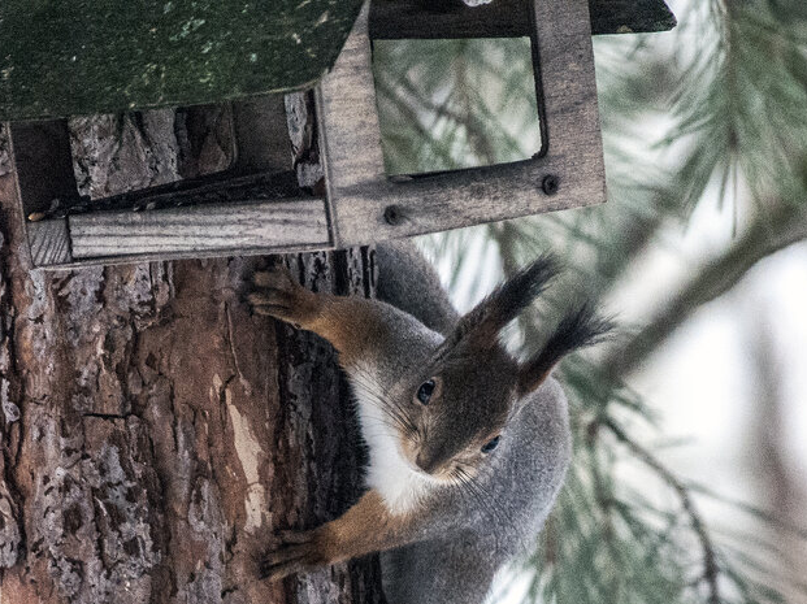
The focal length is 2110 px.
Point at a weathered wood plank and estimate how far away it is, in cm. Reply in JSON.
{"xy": [200, 230], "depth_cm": 72.8}
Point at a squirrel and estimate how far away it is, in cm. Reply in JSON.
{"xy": [437, 521], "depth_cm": 86.2}
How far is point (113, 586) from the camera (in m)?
0.789
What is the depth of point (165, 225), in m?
0.728
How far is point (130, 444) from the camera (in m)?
0.786
